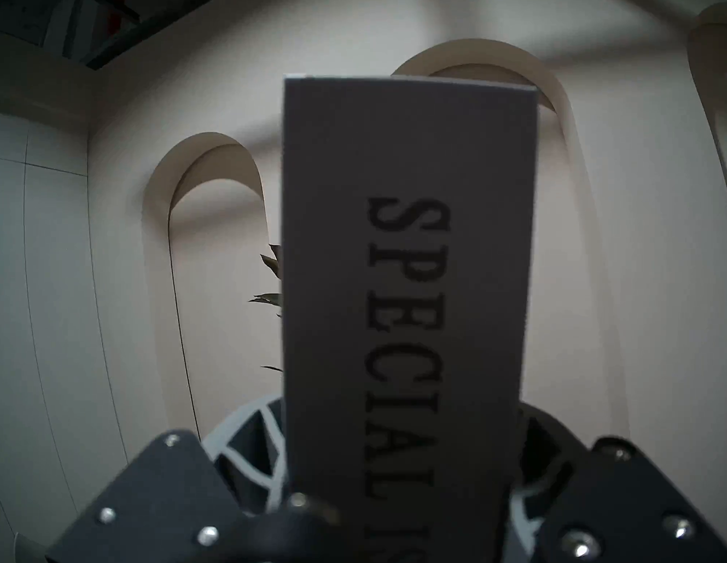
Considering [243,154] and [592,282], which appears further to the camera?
[243,154]

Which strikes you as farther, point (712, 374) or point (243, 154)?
point (243, 154)

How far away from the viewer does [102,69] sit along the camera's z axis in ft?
6.55

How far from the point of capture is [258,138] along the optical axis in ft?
5.20

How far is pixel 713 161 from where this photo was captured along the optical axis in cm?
96.0

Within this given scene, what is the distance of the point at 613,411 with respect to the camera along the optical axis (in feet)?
3.99

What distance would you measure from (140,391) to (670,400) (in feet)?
7.90

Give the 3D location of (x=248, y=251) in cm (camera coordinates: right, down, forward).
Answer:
(-58.6, -15.0, 181.4)

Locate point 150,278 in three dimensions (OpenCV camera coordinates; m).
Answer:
(-1.130, -0.017, 1.851)

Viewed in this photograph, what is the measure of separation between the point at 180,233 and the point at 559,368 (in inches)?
79.74

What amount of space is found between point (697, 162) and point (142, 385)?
2674 mm

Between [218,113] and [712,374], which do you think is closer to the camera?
[712,374]

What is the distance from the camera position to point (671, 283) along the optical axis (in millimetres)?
1026

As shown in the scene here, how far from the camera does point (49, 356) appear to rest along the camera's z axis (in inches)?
63.09

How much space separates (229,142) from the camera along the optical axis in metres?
1.77

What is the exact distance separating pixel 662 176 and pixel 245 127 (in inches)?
67.51

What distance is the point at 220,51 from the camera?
1.67 metres
